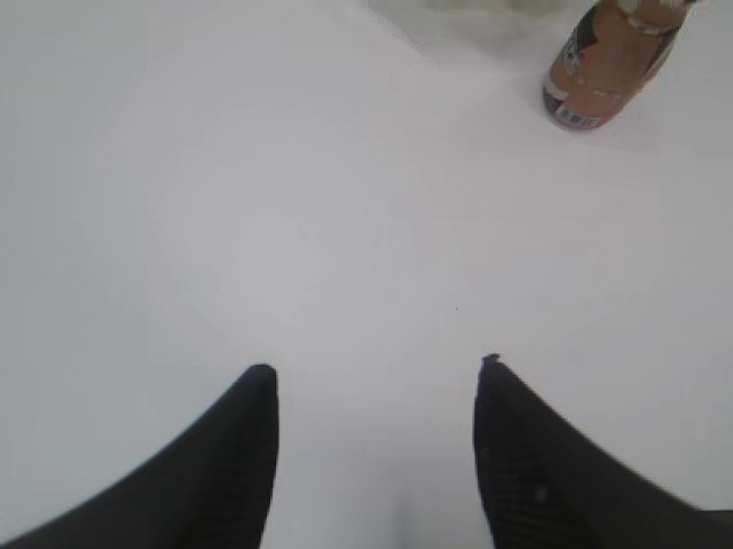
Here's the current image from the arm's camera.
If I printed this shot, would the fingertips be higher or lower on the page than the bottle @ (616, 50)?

lower

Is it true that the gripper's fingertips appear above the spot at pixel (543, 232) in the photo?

no

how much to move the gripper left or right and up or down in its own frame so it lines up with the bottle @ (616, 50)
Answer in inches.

5.5 inches to the right, then 2.6 inches up

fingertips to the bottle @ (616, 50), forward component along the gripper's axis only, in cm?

24.4 centimeters

